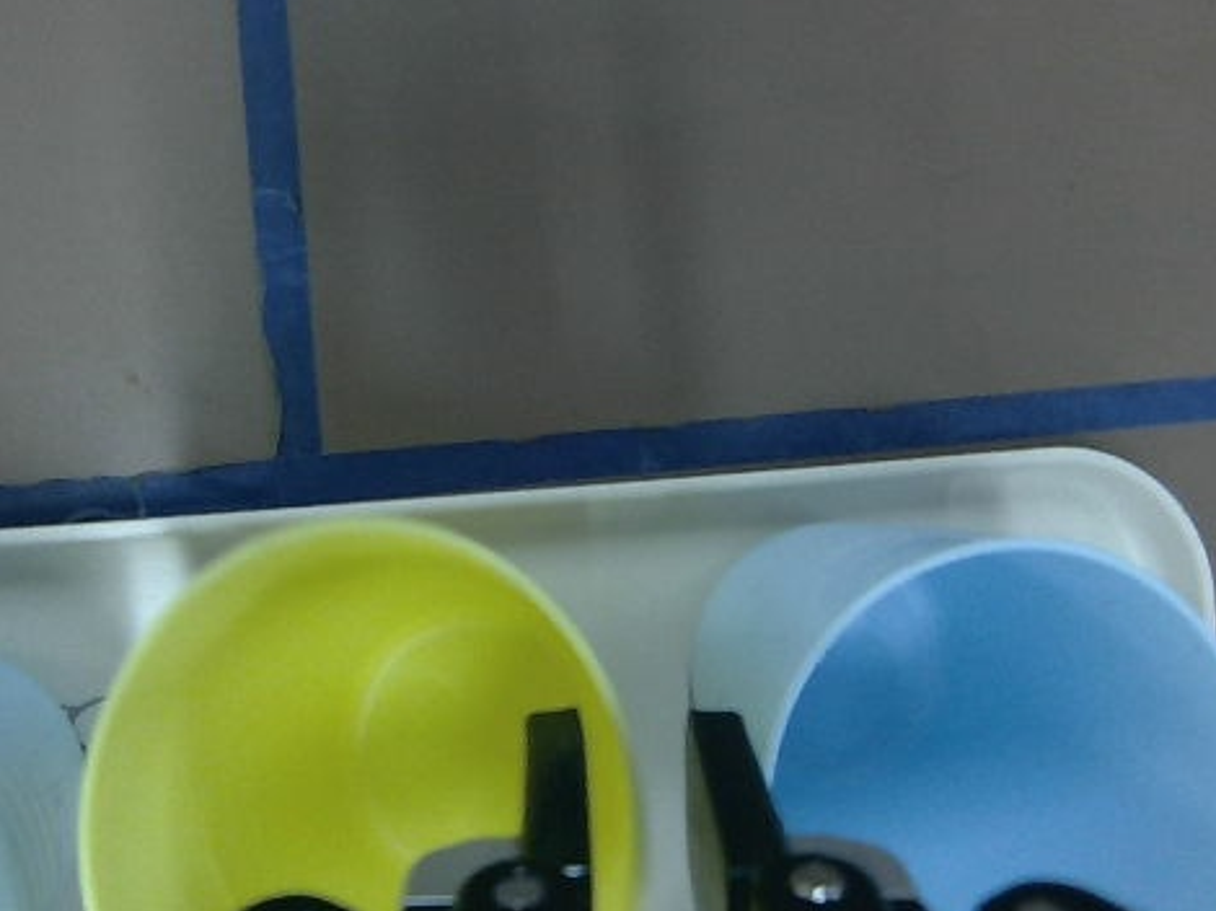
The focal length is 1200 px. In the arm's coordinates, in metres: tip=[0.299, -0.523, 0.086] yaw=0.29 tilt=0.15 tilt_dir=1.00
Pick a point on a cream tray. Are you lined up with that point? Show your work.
Cream tray: pixel (487, 524)
Where the gripper would land: (626, 769)
Offset right in the image ~ -0.014 m
Offset up in the image ~ 0.023 m
Image right, in the arm's axes = (cos(yaw), sin(yaw)) = (cos(0.29), sin(0.29)) = (0.958, 0.286)
Image up, in the arm's axes = (-sin(yaw), cos(yaw)) = (-0.286, 0.958)
Move = offset right * image right + offset up * image up = -0.014 * (0.958, 0.286) + 0.023 * (-0.286, 0.958) = (-0.020, 0.018) m
New position = tip + move = (0.299, -0.523) + (-0.020, 0.018) = (0.279, -0.505) m
Length of the move = sqrt((-0.020)**2 + 0.018**2) = 0.027 m
Lined up (within 0.02 m)? 0.027 >= 0.02, so no
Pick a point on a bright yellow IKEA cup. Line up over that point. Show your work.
Bright yellow IKEA cup: pixel (329, 769)
Where the gripper would land: (626, 769)
Offset right in the image ~ -0.044 m
Offset up in the image ~ -0.014 m
Image right, in the arm's axes = (cos(yaw), sin(yaw)) = (cos(0.29), sin(0.29)) = (0.958, 0.286)
Image up, in the arm's axes = (-sin(yaw), cos(yaw)) = (-0.286, 0.958)
Move = offset right * image right + offset up * image up = -0.044 * (0.958, 0.286) + (-0.014) * (-0.286, 0.958) = (-0.038, -0.026) m
New position = tip + move = (0.299, -0.523) + (-0.038, -0.026) = (0.261, -0.549) m
Length of the move = sqrt((-0.038)**2 + (-0.026)**2) = 0.046 m
Lined up before moving (within 0.02 m)? 0.046 >= 0.02, so no
